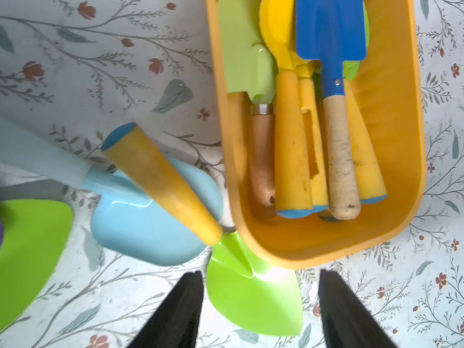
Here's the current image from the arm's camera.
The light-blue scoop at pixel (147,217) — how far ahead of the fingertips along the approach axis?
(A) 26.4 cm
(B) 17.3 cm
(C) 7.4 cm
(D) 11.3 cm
C
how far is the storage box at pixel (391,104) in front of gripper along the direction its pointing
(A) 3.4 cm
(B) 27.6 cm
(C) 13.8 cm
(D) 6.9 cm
C
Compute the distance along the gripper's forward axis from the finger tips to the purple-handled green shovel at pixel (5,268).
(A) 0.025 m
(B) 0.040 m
B
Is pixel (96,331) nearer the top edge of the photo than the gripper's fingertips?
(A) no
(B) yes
A
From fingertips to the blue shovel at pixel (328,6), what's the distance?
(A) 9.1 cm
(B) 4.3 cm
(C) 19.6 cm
C
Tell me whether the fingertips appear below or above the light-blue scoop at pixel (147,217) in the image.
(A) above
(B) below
B
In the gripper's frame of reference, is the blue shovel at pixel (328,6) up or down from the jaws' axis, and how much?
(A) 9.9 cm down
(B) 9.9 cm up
B
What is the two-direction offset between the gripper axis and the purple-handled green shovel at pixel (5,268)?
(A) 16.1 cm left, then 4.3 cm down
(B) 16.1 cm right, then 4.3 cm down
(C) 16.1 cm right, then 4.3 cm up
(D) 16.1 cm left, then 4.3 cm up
A
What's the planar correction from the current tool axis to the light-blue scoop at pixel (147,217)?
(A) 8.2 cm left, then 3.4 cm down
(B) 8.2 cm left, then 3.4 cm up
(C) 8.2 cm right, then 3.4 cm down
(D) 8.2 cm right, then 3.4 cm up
A
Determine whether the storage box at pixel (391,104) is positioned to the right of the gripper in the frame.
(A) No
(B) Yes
B
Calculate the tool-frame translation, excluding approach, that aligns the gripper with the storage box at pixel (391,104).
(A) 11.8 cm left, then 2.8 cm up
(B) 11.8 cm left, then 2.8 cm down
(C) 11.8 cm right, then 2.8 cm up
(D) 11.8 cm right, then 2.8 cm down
C
